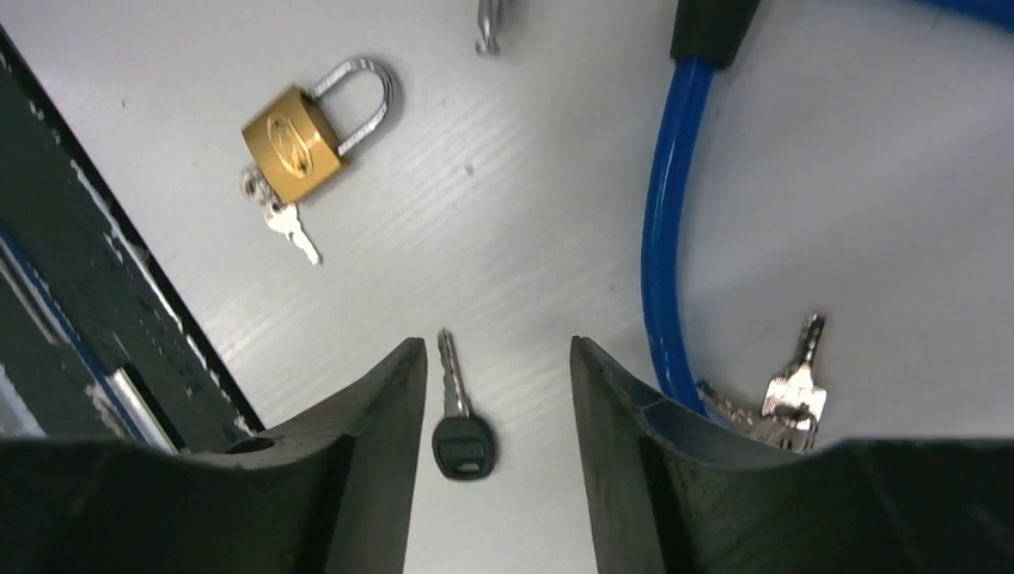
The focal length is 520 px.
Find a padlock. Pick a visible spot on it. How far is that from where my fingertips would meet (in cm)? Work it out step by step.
Where the fingertips would meet: pixel (498, 347), depth ~ 15.0 cm
Padlock: pixel (297, 146), depth ~ 20.2 cm
Ahead = object depth - fingertip depth = 20.2 - 15.0 = 5.2 cm
Right of the fingertips ~ -8.0 cm
Down from the fingertips ~ -7.3 cm
Straight-line distance = sqrt(ahead**2 + right**2 + down**2) = sqrt(5.2**2 + (-8.0)**2 + (-7.3)**2) = 12.0 cm
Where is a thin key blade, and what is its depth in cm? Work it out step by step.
Location: (456, 401)
Edges: (449, 332), (458, 415)
Apparent span = sqrt((458 - 449)**2 + (415 - 332)**2) = 83 px
Actual span ~ 3.5 cm
Depth = focal length * actual span / apparent span = 520 * 3.5 / 83 = 21.9 cm
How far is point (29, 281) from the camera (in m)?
0.258
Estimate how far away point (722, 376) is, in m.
0.188
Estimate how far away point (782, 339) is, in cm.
18.1
